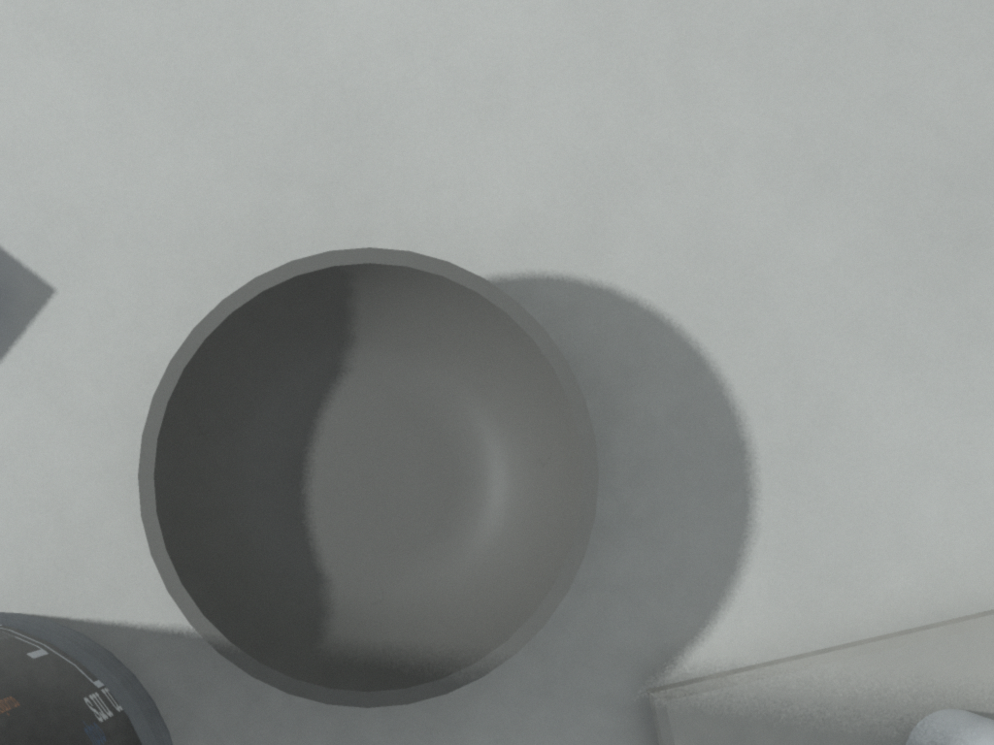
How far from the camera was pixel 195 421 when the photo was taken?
0.454m

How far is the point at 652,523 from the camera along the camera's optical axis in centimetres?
47.1

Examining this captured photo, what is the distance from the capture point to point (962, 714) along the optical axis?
17.41 inches

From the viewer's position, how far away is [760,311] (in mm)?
475

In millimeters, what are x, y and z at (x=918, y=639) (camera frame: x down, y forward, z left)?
(52, 457, -83)

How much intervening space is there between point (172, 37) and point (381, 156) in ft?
0.161

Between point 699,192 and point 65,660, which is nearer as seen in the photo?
point 65,660

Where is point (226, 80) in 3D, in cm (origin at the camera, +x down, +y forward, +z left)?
(-6.0, 47.5, 5.5)

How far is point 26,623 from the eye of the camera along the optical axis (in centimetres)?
44.5

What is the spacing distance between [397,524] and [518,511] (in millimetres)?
25

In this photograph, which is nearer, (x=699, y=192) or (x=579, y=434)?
(x=579, y=434)

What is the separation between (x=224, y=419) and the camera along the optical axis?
46.0 centimetres

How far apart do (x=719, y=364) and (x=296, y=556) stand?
9.4 centimetres

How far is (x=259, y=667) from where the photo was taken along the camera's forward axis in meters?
0.439

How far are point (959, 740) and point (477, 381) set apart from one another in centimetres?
11.7

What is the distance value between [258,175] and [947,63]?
0.469ft

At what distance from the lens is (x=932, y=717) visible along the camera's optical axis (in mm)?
451

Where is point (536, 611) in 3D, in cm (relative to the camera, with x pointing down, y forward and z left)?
(4.5, 44.1, -0.7)

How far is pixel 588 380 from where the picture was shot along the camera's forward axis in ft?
1.551

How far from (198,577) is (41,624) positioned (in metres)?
0.033

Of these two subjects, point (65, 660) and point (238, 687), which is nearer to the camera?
point (65, 660)
